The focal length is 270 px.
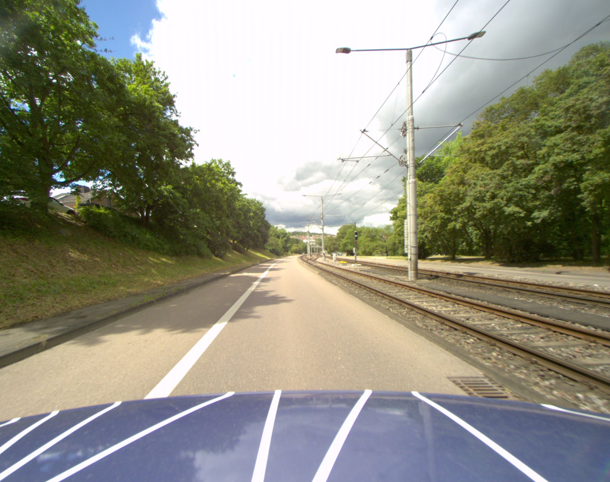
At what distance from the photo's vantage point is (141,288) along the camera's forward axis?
10832 millimetres

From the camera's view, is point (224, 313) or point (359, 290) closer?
point (224, 313)

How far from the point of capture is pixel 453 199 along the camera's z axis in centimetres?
2564

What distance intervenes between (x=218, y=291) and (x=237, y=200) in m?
42.4

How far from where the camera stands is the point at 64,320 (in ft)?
19.8

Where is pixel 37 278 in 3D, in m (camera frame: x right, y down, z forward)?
(-8.92, 1.24, 7.93)

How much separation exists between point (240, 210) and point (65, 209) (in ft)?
107

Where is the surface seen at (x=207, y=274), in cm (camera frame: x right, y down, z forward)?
(-742, 253, 1918)

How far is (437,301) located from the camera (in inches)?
343

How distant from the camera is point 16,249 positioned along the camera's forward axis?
900cm

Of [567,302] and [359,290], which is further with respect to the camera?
[359,290]

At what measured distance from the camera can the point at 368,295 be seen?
10.1 m

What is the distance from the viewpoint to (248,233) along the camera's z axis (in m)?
52.8

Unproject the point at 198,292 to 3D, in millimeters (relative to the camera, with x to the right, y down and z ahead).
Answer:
(-4953, 2369, 11692)

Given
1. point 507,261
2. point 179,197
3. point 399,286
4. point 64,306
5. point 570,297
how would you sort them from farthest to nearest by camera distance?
point 507,261 → point 179,197 → point 399,286 → point 570,297 → point 64,306

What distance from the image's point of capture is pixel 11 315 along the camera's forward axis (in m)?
5.63

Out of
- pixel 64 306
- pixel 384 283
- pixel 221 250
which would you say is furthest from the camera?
pixel 221 250

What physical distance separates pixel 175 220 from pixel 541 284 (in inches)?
920

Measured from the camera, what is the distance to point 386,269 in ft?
70.0

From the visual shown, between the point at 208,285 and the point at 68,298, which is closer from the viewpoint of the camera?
the point at 68,298

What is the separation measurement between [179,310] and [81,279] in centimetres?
496

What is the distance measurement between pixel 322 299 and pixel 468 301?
4.38 m

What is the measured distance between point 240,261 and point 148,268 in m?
22.5
